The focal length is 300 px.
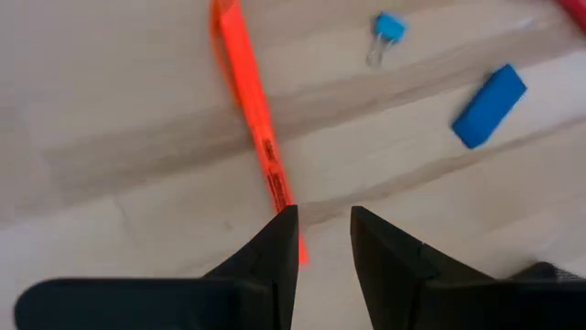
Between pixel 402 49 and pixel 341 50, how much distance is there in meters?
0.04

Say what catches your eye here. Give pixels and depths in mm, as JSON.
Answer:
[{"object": "small blue clip", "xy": [387, 27], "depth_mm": 150}, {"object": "blue eraser", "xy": [490, 92], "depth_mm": 167}, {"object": "orange-red pen", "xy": [252, 109], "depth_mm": 134}]

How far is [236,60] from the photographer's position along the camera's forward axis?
0.13m

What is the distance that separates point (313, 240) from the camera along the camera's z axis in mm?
156

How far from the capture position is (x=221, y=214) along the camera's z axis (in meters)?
0.14

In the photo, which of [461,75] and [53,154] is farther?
[461,75]

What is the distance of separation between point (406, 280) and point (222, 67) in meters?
0.12

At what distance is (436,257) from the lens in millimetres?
66

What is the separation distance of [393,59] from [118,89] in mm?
136

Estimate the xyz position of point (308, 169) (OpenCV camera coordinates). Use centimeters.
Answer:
(0.7, 0.2, 15.2)

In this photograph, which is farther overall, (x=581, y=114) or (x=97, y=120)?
(x=581, y=114)

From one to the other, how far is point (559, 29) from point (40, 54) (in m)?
0.28

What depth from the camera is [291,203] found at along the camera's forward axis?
0.15 m

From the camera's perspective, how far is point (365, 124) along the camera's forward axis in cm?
15.7

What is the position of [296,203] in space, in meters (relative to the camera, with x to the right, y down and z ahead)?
(0.001, 0.019, 0.152)

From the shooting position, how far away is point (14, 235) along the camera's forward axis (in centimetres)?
12.3

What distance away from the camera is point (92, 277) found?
0.13 metres

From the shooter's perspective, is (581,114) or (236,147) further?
(581,114)
